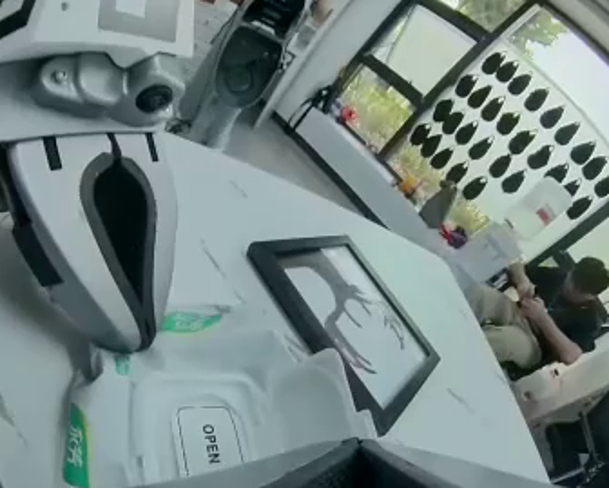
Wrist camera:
Tell me the distance between the camera and the spot at pixel [336, 140]. Spell it out.
Two hundred sixty-one centimetres
What's the depth of the spot at pixel [339, 109] in this frame? Spell it out.
Two hundred ninety-one centimetres
Which of these is closer to the viewer: the spot at pixel [542, 276] or the spot at pixel [483, 187]?
The spot at pixel [542, 276]
How far back from the lens is the spot at pixel [551, 280]? Spell it out.
One hundred twenty-two centimetres
Please give distance of the spot at pixel [483, 187] from the spot at pixel [551, 280]. Spell it out.
One hundred thirteen centimetres
what depth is the spot at pixel [267, 258] at
Spell it out.
Twenty-six centimetres
What's the z-distance of the spot at pixel [321, 60] from the camera? Spell it out.
Two hundred sixty-nine centimetres
